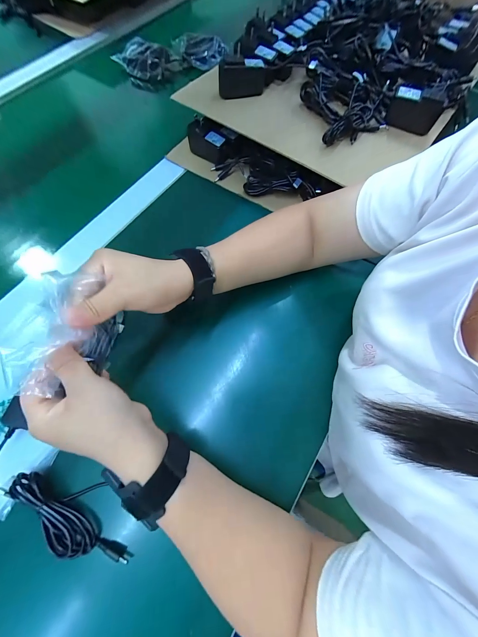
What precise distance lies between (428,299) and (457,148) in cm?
11.1

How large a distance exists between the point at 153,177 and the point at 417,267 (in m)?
0.439

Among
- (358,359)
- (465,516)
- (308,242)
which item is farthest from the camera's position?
(308,242)

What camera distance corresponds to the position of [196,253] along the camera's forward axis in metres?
0.259

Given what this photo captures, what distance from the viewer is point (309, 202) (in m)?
0.313

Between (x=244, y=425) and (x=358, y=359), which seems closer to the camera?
(x=358, y=359)

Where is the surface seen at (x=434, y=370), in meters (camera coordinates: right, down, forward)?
(0.134, 0.036, 0.173)

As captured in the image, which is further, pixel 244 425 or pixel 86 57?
pixel 86 57

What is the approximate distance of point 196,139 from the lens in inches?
16.85

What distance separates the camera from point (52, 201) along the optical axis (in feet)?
2.874

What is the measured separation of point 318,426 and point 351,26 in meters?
0.602

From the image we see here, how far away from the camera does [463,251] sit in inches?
6.86

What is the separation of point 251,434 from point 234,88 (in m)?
0.516

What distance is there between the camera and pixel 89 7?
2.037ft

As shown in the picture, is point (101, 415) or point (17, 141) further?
point (17, 141)

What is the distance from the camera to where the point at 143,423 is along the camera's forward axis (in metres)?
0.204

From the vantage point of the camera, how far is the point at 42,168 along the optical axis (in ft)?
2.669

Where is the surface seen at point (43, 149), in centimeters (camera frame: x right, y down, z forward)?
(-60.1, -52.0, 77.9)

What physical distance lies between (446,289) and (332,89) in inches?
16.08

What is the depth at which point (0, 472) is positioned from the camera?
0.256m

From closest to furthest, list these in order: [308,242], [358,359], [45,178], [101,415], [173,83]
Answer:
1. [101,415]
2. [358,359]
3. [308,242]
4. [173,83]
5. [45,178]

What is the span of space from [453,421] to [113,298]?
245mm

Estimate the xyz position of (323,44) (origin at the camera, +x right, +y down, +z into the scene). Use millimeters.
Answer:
(136, -441, 407)
